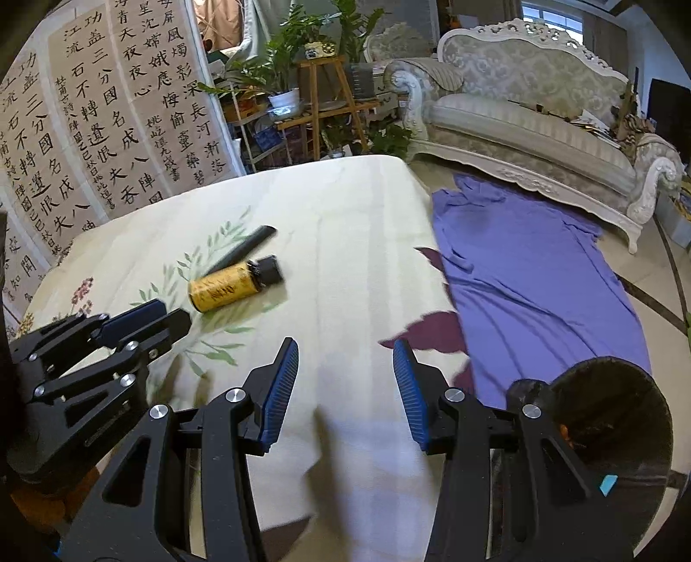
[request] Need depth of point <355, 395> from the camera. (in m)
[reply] The depth is 0.130 metres.
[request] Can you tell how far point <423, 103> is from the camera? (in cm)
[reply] 125.8 centimetres or so.
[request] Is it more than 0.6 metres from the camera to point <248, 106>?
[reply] Yep.
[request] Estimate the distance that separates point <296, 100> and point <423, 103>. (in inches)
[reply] About 29.0 inches apart.
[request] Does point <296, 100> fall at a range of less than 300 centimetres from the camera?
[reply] Yep.
